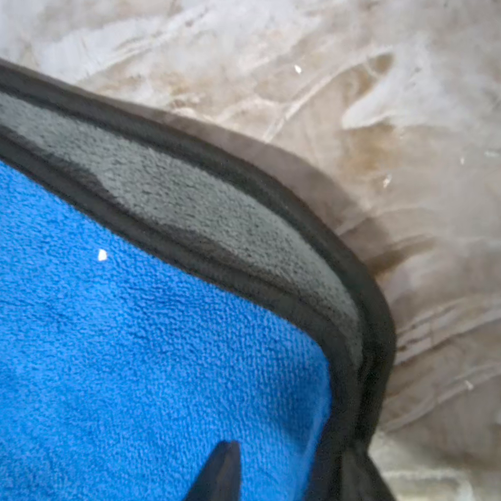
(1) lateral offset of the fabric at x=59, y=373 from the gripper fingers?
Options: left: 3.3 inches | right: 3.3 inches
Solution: left: 3.3 inches
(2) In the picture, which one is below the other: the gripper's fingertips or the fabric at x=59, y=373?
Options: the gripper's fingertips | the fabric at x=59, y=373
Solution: the gripper's fingertips
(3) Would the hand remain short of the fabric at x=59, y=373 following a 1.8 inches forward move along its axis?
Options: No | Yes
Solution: No
